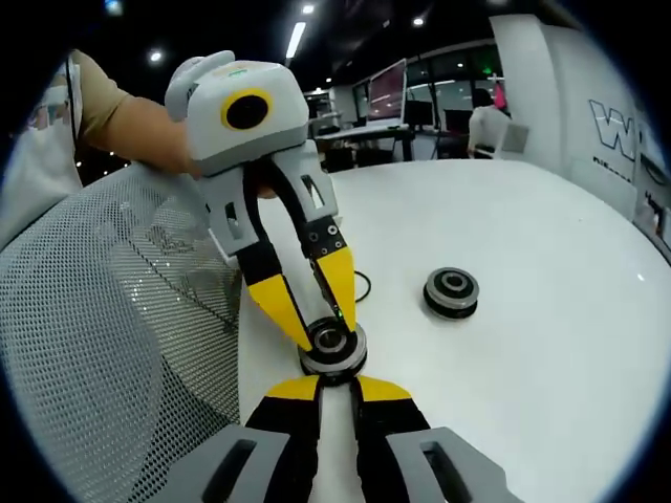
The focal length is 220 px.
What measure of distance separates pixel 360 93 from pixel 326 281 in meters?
4.814

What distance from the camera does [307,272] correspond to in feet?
0.699

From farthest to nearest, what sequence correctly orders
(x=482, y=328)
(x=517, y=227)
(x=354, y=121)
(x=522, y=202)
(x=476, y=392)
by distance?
(x=354, y=121) > (x=522, y=202) > (x=517, y=227) > (x=482, y=328) > (x=476, y=392)

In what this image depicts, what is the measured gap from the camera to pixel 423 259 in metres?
0.206

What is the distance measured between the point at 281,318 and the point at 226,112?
0.372ft

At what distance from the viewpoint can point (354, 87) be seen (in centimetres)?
340.7

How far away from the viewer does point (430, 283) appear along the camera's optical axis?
0.152 metres

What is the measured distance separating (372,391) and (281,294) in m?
0.066

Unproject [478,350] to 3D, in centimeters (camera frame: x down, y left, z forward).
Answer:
(5.6, -9.3, 11.9)

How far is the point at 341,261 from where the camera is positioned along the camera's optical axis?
0.404 ft

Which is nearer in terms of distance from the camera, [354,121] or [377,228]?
[377,228]

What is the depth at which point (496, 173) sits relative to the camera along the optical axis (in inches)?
18.54

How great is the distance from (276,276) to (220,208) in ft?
0.178

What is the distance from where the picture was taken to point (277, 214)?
14.04 inches

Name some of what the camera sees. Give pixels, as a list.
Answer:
- rubber ring (333,369)

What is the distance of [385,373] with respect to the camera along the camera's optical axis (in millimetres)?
121

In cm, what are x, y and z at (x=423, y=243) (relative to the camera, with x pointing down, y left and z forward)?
(-2.4, -9.1, 22.7)

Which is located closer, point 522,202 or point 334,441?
point 334,441
